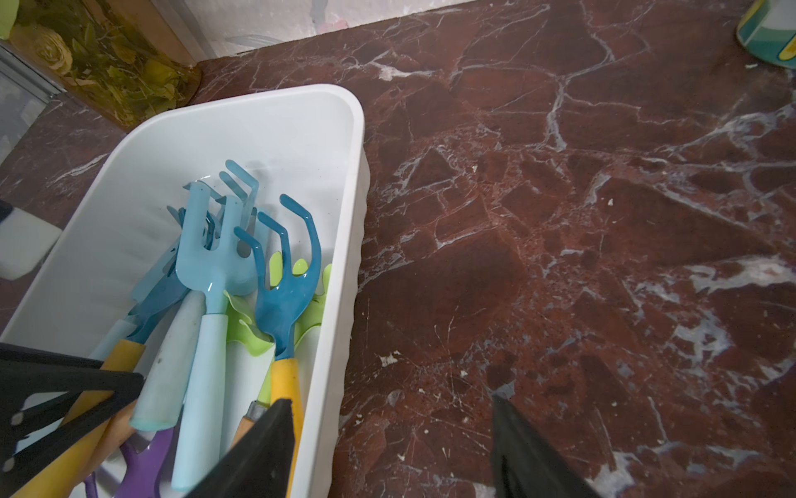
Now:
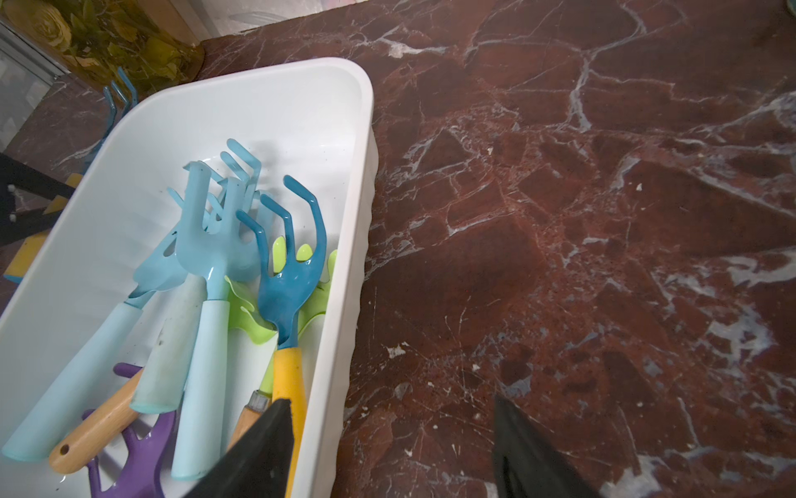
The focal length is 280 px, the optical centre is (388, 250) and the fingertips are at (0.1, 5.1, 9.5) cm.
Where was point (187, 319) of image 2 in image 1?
[186, 335]
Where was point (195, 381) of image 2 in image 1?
[194, 393]
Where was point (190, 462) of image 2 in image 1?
[190, 473]
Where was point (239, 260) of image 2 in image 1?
[237, 275]
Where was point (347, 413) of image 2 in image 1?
[342, 420]
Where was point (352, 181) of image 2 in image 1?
[345, 198]
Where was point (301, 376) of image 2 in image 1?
[297, 385]
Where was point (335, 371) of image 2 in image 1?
[330, 379]
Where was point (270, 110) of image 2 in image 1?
[266, 132]
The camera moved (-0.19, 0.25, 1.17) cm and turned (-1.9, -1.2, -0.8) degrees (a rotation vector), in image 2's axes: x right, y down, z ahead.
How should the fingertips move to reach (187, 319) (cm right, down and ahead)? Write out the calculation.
In image 1: (186, 335)
Lens distortion: small
With the camera's turn undone = (186, 335) rotated by (1.9, 1.2, 0.8) degrees = (196, 321)
Shift in x = 196 - 187 = 9 px, too small to triangulate
Depth ≈ 19.5 cm
Right of the camera ≈ -14.0 cm
Down from the camera ≈ 4.4 cm
From the fingertips = (right, down, depth) - fingertips = (-14.0, 4.4, 19.5) - (0.1, 5.1, 9.5) = (-14.1, -0.7, 10.0) cm
Would closing now pinch that exact spot? no
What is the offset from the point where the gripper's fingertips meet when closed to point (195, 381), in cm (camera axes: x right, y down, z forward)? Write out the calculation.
In image 1: (194, 393)
Lens distortion: small
With the camera's turn undone = (194, 393) rotated by (1.9, 1.2, 0.8) degrees = (204, 377)
Shift in x = 204 - 195 = 9 px, too small to triangulate
Depth ≈ 18.2 cm
Right of the camera ≈ -12.6 cm
Down from the camera ≈ 7.9 cm
From the fingertips = (right, down, depth) - fingertips = (-12.6, 7.9, 18.2) - (0.1, 5.1, 9.5) = (-12.7, 2.8, 8.7) cm
Would closing now pinch that exact spot? no
